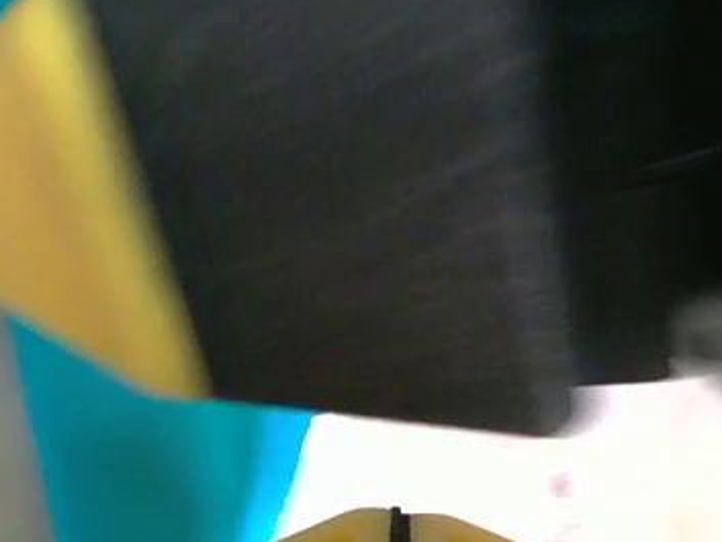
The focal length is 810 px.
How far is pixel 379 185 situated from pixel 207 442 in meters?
0.06

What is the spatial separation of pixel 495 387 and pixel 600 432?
106 mm

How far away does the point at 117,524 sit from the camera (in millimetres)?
106

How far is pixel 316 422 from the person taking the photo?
125 mm

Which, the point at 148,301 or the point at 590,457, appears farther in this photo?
the point at 590,457

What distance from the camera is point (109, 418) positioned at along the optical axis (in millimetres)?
105

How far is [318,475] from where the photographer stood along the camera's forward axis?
125 mm

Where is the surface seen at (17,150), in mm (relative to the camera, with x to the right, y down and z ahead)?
(-28, -10, 67)

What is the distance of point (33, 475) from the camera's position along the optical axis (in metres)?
0.10

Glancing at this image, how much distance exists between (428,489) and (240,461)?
3.8 cm

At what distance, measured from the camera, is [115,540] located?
0.11 meters

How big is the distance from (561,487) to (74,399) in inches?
3.79

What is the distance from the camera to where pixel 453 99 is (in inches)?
2.27

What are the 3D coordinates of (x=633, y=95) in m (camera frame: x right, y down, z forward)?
(0.022, -0.014, 0.065)

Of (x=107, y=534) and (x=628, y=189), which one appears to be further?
(x=107, y=534)

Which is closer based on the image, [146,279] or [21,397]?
[146,279]

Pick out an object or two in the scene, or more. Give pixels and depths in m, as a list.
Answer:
- paper [113, 446]: 0.106 m

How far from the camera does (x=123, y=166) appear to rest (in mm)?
63
